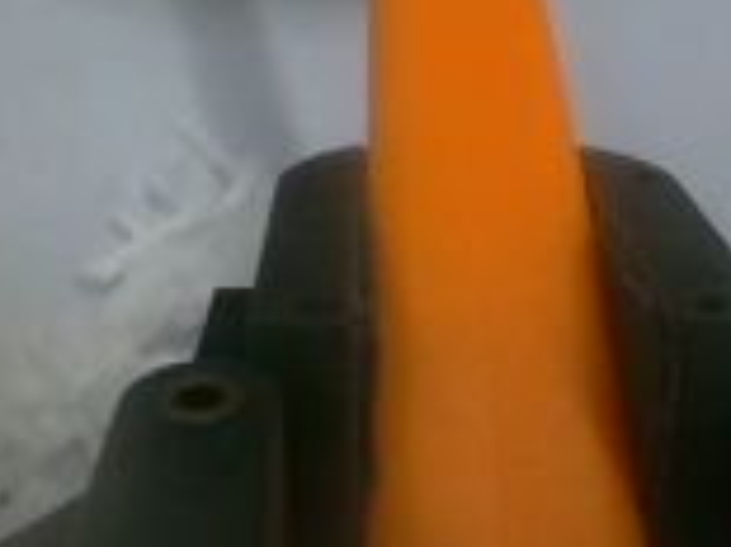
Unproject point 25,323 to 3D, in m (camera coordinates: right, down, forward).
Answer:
(-0.059, 0.008, 0.181)

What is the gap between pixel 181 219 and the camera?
0.642 ft

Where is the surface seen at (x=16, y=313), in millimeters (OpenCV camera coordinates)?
(-61, 7, 182)

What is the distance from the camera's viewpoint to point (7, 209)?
193 mm

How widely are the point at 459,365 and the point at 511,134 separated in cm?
2.2

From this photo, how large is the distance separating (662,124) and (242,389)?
170mm

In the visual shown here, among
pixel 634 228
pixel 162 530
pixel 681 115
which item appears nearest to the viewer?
pixel 162 530

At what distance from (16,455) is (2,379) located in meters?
0.01

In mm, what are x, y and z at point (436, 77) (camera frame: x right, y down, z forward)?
(7, -18, 93)

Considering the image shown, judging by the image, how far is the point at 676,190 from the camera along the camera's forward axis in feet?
0.31

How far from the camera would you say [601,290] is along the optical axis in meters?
0.09

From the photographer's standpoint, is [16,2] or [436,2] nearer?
[436,2]

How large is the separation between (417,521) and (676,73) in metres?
0.18

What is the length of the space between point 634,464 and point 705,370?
0.01 metres

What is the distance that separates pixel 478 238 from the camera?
8.8cm

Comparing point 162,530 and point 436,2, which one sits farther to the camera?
point 436,2

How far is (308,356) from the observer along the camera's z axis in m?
0.08

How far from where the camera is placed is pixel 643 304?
0.08m

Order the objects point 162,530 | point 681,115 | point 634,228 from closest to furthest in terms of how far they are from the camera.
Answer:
point 162,530
point 634,228
point 681,115

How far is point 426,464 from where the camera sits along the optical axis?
0.08 m

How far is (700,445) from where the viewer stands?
7.7cm

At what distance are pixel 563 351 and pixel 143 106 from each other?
0.480ft

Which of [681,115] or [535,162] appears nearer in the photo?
[535,162]
